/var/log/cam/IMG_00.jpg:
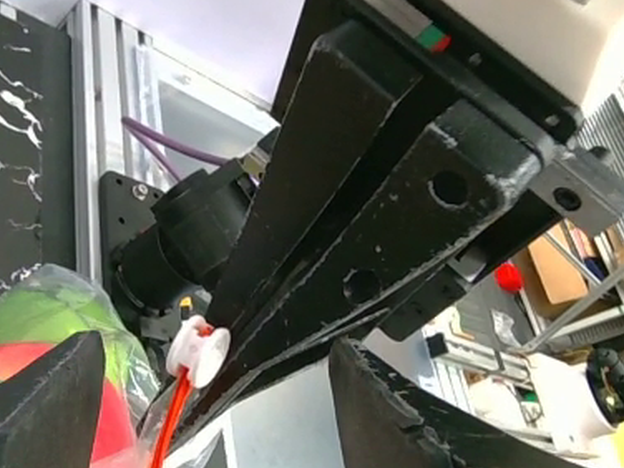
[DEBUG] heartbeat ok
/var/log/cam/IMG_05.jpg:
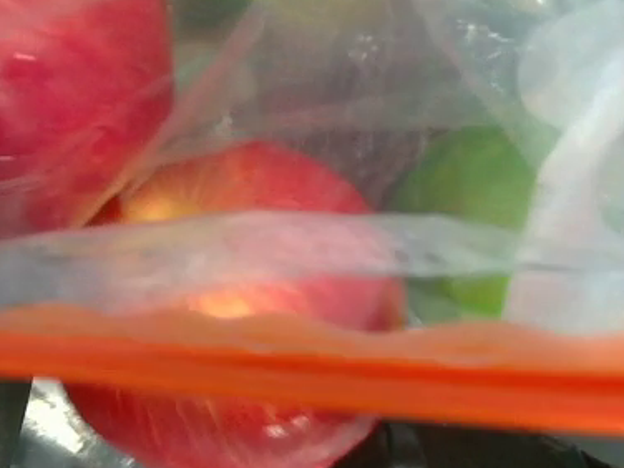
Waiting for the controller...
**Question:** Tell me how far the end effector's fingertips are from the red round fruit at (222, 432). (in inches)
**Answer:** 1.1

